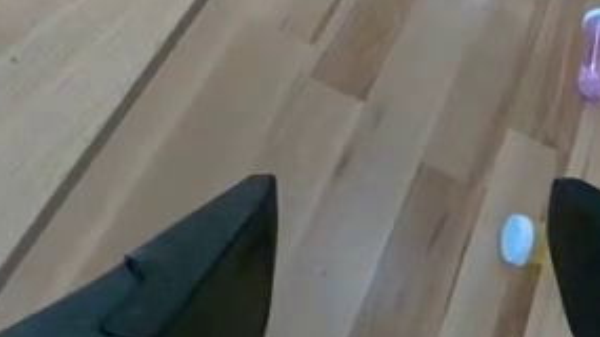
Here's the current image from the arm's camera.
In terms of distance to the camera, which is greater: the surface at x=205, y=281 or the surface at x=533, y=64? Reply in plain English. Of the surface at x=205, y=281 and the surface at x=533, y=64, the camera is farther from the surface at x=533, y=64.
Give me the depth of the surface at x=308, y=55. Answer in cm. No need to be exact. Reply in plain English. The estimated depth of the surface at x=308, y=55 from the camera is 42 cm.
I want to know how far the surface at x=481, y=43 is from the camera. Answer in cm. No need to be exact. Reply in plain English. Measured from the camera, the surface at x=481, y=43 is 45 cm away.
